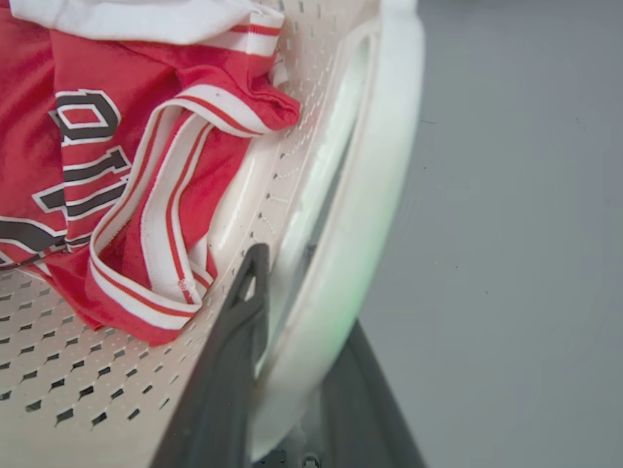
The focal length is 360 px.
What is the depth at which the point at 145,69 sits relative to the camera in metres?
0.179

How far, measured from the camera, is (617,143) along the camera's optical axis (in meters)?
0.457

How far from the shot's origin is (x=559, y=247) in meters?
0.455

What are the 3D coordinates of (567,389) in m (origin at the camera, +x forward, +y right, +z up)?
(0.423, 0.287, -0.175)

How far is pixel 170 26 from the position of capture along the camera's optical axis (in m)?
0.175

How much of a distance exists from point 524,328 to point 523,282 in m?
0.053

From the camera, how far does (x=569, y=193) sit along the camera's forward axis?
0.455m

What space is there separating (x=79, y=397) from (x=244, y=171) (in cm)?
14.3

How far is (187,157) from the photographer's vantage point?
0.630 feet

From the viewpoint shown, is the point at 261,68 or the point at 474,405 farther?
the point at 474,405

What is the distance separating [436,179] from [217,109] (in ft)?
1.080

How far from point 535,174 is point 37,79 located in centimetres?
49.2

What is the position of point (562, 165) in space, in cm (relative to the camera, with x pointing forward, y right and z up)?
(45.4, 29.8, 8.1)

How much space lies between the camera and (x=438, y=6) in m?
0.441

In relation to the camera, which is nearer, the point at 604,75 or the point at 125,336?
the point at 125,336

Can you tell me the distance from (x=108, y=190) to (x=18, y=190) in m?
0.040

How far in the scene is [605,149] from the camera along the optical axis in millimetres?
457

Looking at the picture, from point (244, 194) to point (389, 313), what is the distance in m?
0.256

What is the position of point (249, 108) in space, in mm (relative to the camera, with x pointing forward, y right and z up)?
(184, -32, 64)

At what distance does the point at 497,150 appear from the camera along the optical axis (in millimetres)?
448
